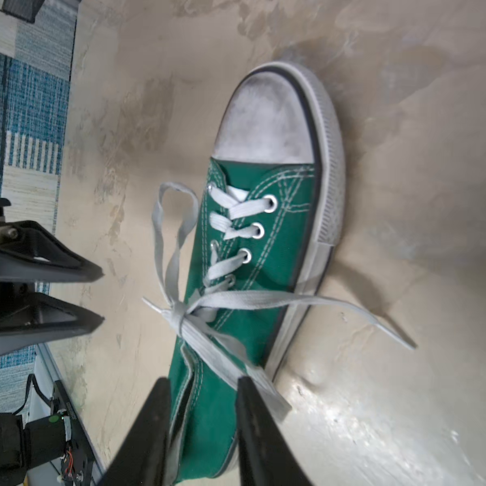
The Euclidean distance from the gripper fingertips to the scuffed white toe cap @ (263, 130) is 126 mm.
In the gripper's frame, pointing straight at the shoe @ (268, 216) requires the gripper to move up.
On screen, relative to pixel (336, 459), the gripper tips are higher.
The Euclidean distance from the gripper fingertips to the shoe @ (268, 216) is 95 mm.
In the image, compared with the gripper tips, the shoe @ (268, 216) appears higher.
